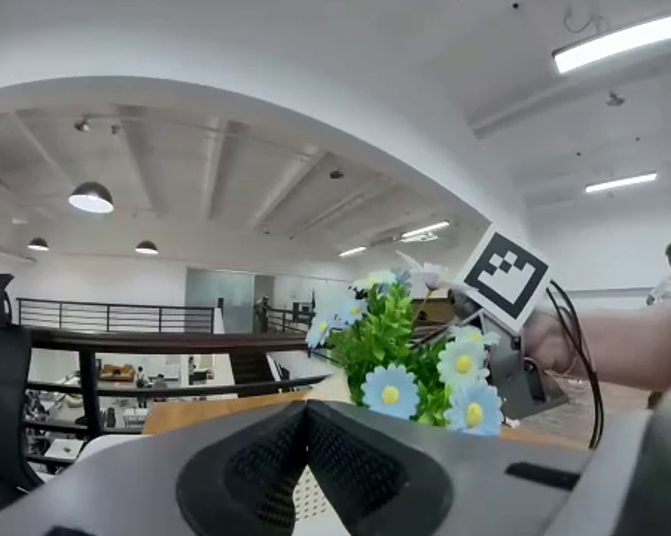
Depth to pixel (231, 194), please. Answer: 492.9 centimetres
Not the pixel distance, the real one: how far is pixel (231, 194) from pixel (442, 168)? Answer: 463.2 centimetres
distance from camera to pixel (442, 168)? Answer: 193.2 centimetres
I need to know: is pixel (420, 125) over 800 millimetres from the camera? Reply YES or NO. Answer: YES
